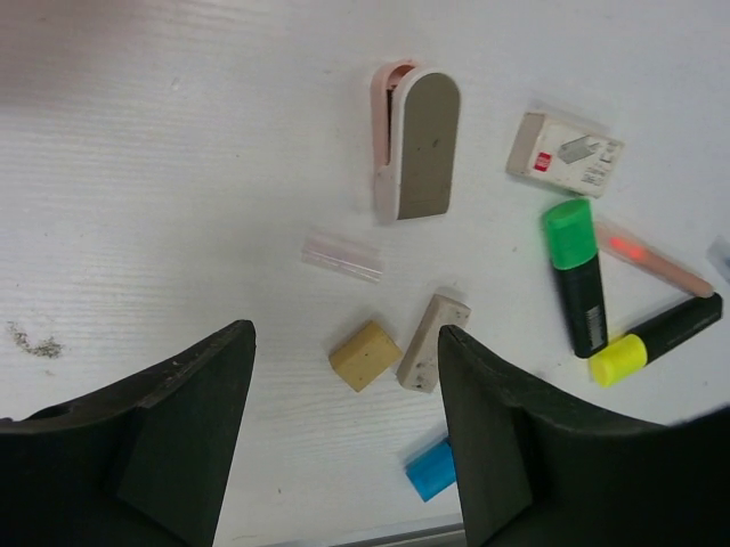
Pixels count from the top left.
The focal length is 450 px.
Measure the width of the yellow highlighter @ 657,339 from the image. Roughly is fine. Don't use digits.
Twenty-three millimetres
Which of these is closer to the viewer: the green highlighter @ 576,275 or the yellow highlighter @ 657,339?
The green highlighter
